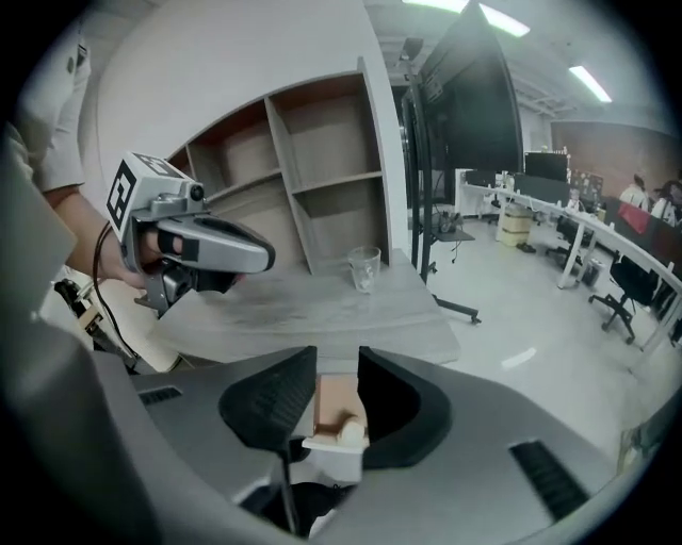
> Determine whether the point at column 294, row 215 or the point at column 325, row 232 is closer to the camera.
The point at column 294, row 215.
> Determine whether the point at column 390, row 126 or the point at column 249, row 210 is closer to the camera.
The point at column 390, row 126.
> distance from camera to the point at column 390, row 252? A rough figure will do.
478 mm.
